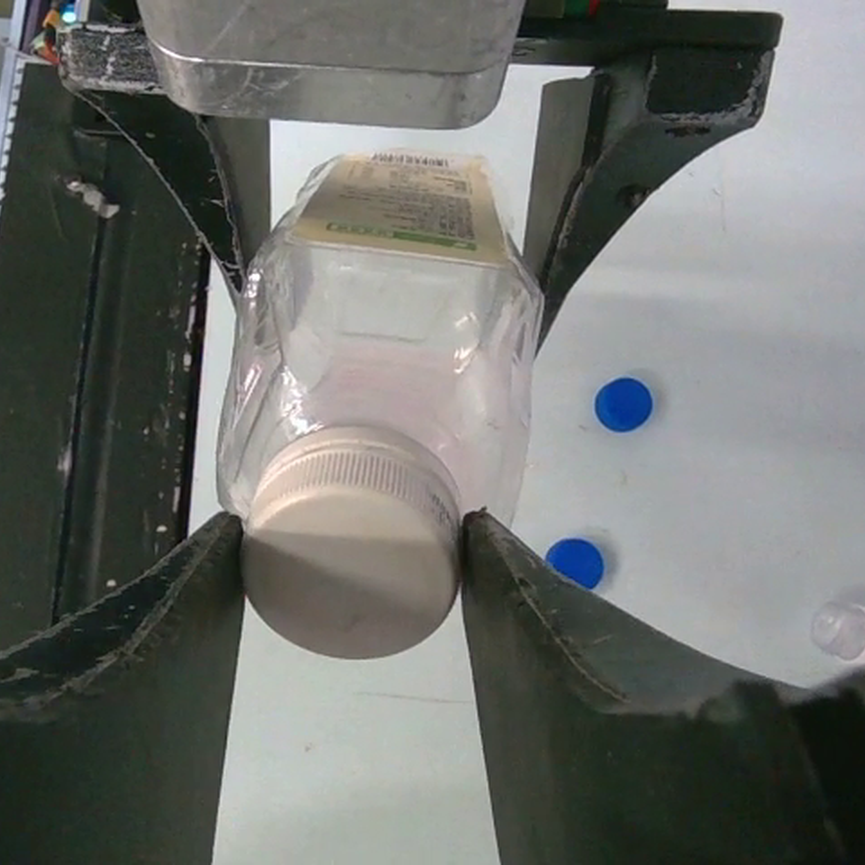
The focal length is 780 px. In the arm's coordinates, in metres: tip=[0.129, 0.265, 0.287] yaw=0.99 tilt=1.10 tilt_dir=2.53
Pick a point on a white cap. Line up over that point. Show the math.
White cap: at (350, 541)
Going straight down, the gripper lands at: (350, 526)
Gap right in the image: about -0.001 m
Gap up in the image: about -0.004 m
Image right, in the arm's axes = (cos(yaw), sin(yaw)) = (cos(0.99), sin(0.99)) = (0.549, 0.836)
Image up, in the arm's axes = (-sin(yaw), cos(yaw)) = (-0.836, 0.549)
Move = gap right * image right + gap up * image up = -0.001 * (0.549, 0.836) + (-0.004) * (-0.836, 0.549) = (0.003, -0.003) m
Target = tip + move = (0.129, 0.265) + (0.003, -0.003) = (0.132, 0.262) m
Length of the move = sqrt(0.003^2 + (-0.003)^2) = 0.004 m
Lined up to begin with (within 0.02 m)? 0.004 < 0.02, so yes
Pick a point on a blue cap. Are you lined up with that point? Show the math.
Blue cap: at (626, 404)
Going straight down, the gripper lands at: (350, 526)
Gap right in the image: about 0.168 m
Gap up in the image: about 0.096 m
Image right, in the arm's axes = (cos(yaw), sin(yaw)) = (cos(0.99), sin(0.99)) = (0.549, 0.836)
Image up, in the arm's axes = (-sin(yaw), cos(yaw)) = (-0.836, 0.549)
Move = gap right * image right + gap up * image up = 0.168 * (0.549, 0.836) + 0.096 * (-0.836, 0.549) = (0.012, 0.193) m
Target = tip + move = (0.129, 0.265) + (0.012, 0.193) = (0.141, 0.458) m
Length of the move = sqrt(0.012^2 + 0.193^2) = 0.193 m
Lined up (within 0.02 m)? 0.193 >= 0.02, so no
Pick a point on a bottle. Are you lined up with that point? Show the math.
Bottle: at (388, 305)
Going straight down, the gripper lands at: (350, 526)
Gap right in the image: about 0.009 m
Gap up in the image: about 0.050 m
Image right, in the arm's axes = (cos(yaw), sin(yaw)) = (cos(0.99), sin(0.99)) = (0.549, 0.836)
Image up, in the arm's axes = (-sin(yaw), cos(yaw)) = (-0.836, 0.549)
Move = gap right * image right + gap up * image up = 0.009 * (0.549, 0.836) + 0.050 * (-0.836, 0.549) = (-0.037, 0.035) m
Target = tip + move = (0.129, 0.265) + (-0.037, 0.035) = (0.092, 0.300) m
Length of the move = sqrt((-0.037)^2 + 0.035^2) = 0.051 m
Lined up (within 0.02 m)? 0.051 >= 0.02, so no
